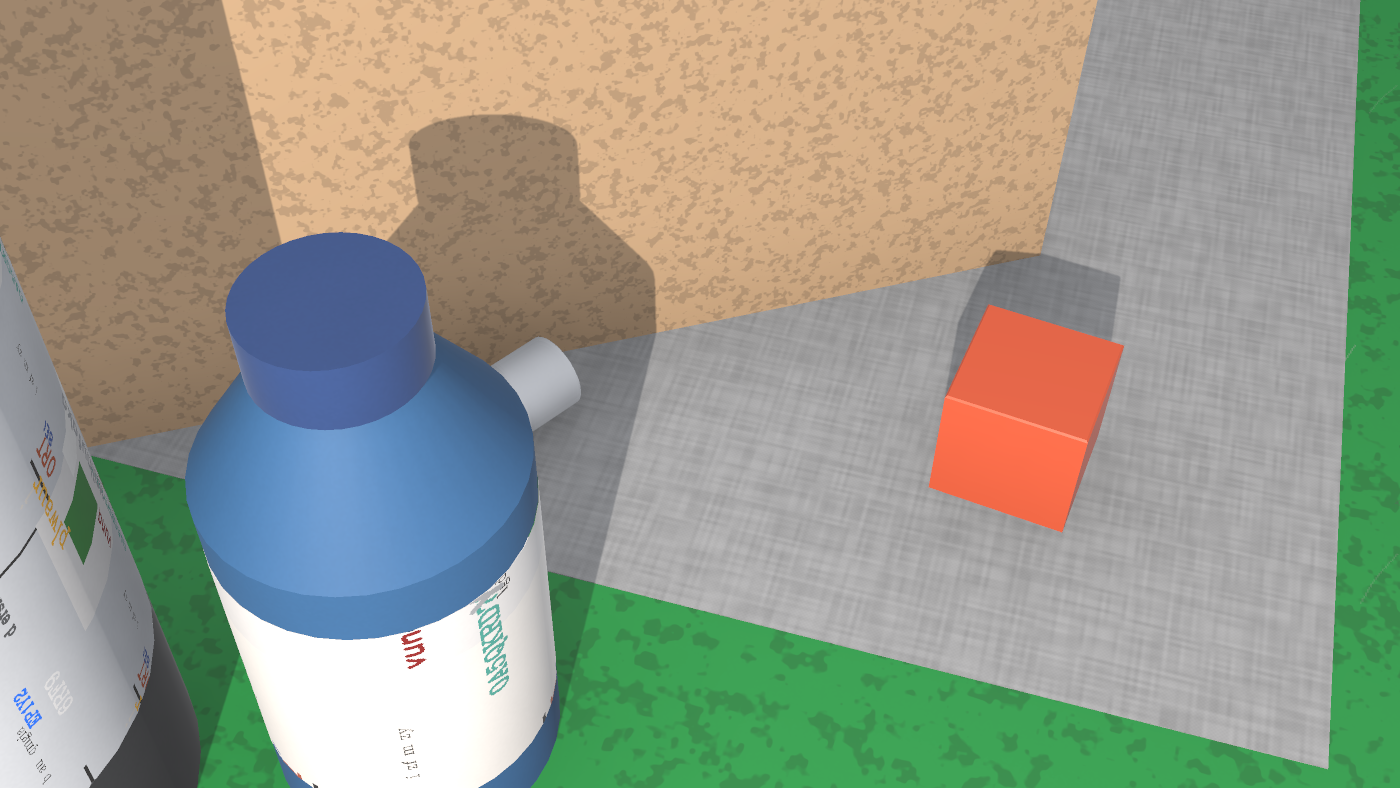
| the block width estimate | 3.3cm. |
